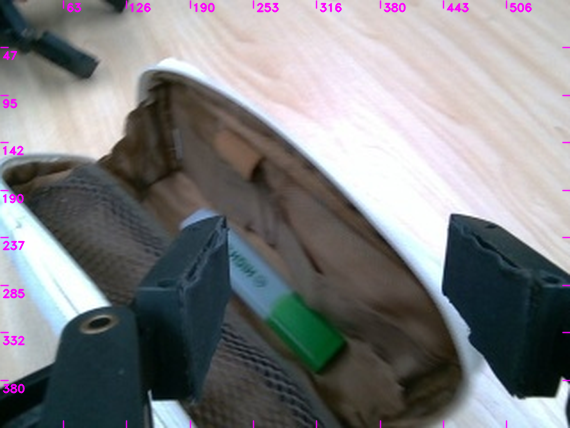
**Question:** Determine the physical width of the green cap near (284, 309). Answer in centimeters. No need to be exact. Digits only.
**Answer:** 2

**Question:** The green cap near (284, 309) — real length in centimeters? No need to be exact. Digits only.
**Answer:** 4

